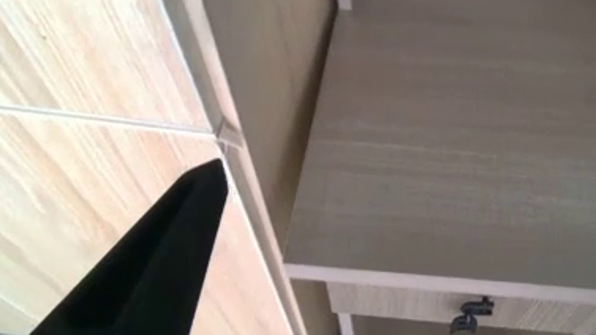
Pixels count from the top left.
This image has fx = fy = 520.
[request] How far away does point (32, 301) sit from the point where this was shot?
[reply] 83 cm.
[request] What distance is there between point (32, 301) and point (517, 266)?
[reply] 72 cm.
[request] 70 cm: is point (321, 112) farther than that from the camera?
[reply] No.
